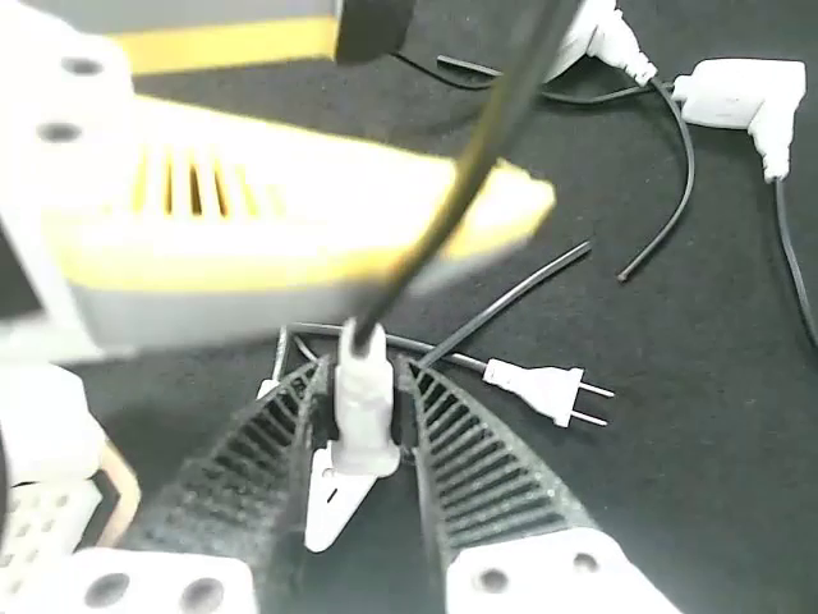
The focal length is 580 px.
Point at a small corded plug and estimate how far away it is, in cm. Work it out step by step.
Position in the image: (550, 389)
Endpoints: (545, 414), (550, 367)
Size in the image = √((550 − 545)² + (414 − 367)²) = 47 px
True size ≈ 2.0 cm
Distance from the camera = focal length × true size ÷ size in the image = 580 × 2.0 ÷ 47 = 24.7 cm
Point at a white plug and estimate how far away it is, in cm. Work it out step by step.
Position in the image: (364, 450)
Endpoints: (335, 398), (393, 398)
Size in the image = 393 − 335 = 58 px
True size ≈ 1.2 cm
Distance from the camera = focal length × true size ÷ size in the image = 580 × 1.2 ÷ 58 = 12.0 cm
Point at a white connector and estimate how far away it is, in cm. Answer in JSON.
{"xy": [754, 96], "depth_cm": 28.6}
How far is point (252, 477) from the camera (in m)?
0.09
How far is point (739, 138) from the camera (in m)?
0.30
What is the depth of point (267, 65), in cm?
31.8
